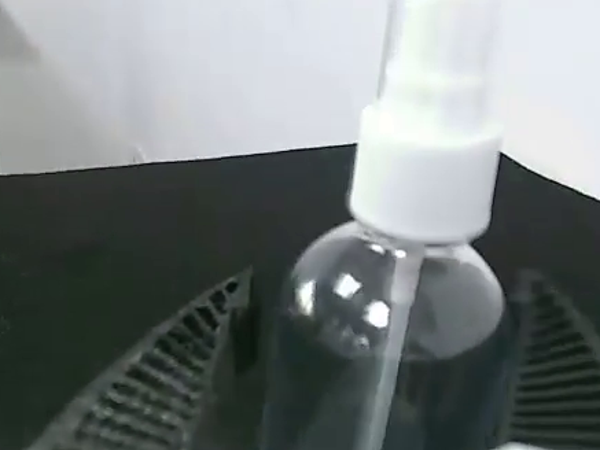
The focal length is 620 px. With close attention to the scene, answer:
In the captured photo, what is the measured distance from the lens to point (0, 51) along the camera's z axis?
1530mm

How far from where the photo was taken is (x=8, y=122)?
5.266 feet

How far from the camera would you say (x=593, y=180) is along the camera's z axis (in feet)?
1.382

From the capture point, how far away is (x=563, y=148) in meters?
0.436

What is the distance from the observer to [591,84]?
0.407m

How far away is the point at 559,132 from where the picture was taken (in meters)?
0.436
